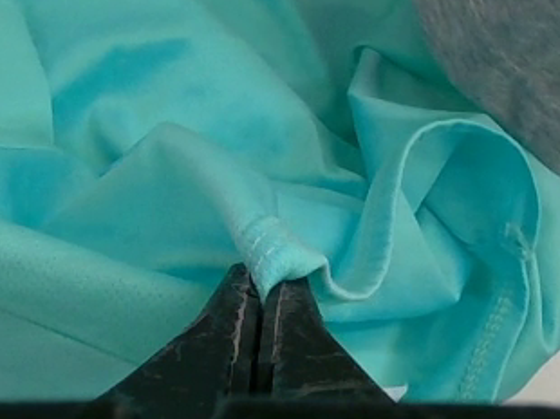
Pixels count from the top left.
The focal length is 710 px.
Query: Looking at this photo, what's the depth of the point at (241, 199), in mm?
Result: 154 mm.
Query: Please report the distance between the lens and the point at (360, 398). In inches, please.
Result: 3.2 in.
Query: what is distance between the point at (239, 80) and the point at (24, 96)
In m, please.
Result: 0.086 m.
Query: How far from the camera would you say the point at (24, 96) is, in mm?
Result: 262 mm.
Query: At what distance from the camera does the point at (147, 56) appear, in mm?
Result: 284 mm.
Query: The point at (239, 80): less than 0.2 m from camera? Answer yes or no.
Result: No.
